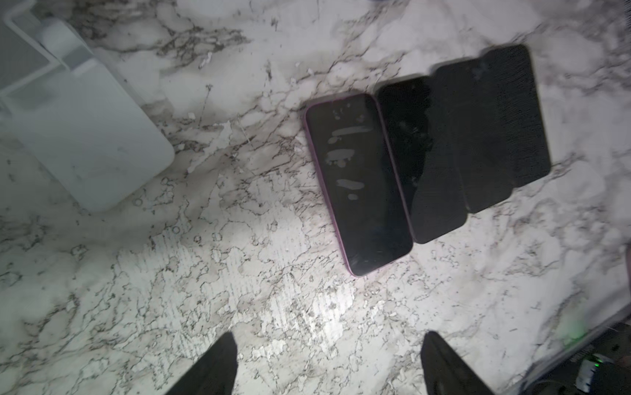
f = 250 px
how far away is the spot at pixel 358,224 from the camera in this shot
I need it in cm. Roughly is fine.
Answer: Approximately 22 cm.
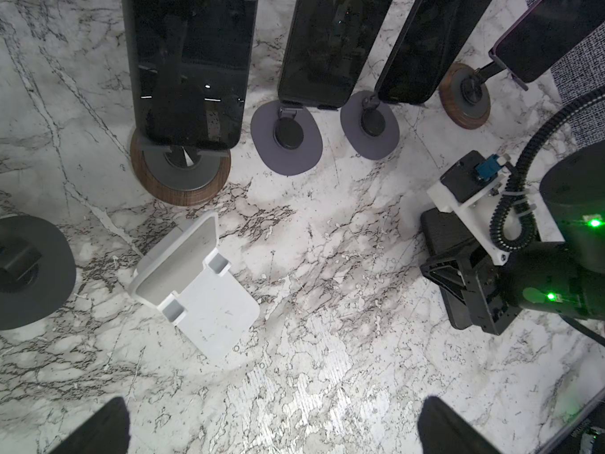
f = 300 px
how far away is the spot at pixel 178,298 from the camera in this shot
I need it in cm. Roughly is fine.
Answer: Approximately 26 cm.
